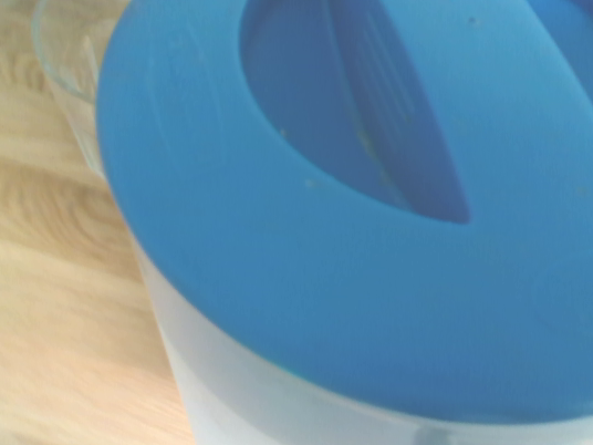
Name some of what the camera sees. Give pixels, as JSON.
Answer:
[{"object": "blue lid", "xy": [382, 188]}]

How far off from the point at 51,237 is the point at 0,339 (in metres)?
0.067

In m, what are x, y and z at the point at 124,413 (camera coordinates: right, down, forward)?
(-0.100, 0.111, 0.395)

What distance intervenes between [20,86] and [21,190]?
0.076 meters

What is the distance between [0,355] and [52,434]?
0.055 metres

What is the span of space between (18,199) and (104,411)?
14.4 centimetres

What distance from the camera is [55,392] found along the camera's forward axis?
1.293 ft

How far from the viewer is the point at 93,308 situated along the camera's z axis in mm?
413

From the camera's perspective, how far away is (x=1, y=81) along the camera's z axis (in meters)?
0.458

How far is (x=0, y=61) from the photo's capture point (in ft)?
1.518

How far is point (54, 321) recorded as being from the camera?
407 mm

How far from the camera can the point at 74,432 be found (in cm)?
38.9

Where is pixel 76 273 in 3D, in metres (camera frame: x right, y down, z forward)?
(-0.135, 0.032, 0.419)

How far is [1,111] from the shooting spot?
0.450 metres

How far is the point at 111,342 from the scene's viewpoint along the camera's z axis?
0.407m
